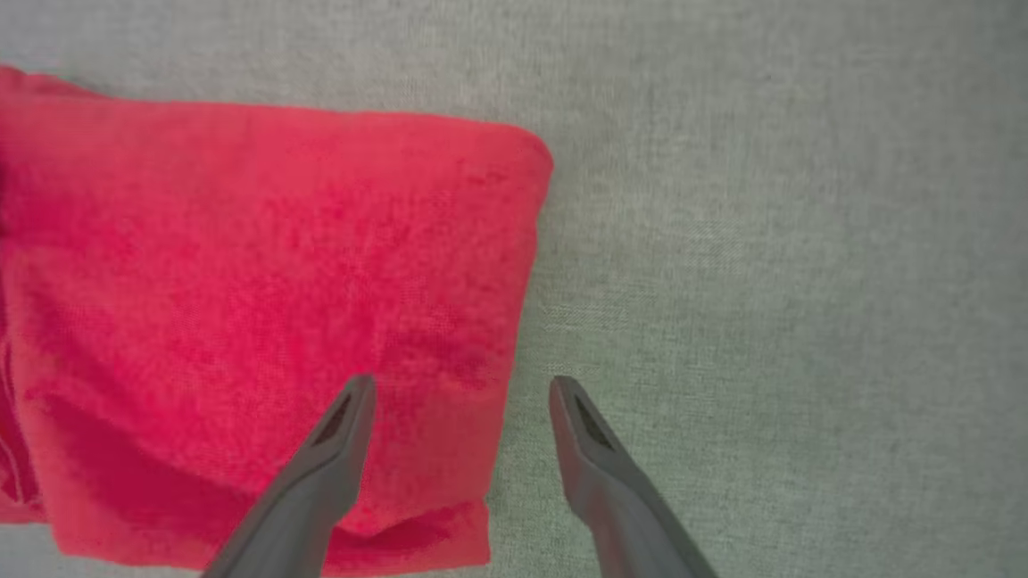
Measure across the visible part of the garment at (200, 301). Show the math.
Physical span ≈ 14.7 cm
Opposite edges: (170, 564), (223, 105)
Span in the image = √((223 − 170)² + (564 − 105)²) = 462 px
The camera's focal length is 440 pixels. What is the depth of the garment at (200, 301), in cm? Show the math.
Depth = focal length × physical span / span in the image = 440 × 14.7 / 462 = 14.0 cm
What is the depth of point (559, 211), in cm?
14.8
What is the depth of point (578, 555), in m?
0.147
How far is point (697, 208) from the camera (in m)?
0.141
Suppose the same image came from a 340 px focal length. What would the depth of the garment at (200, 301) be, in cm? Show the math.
Depth = focal length × physical span / span in the image = 340 × 14.7 / 462 = 10.8 cm
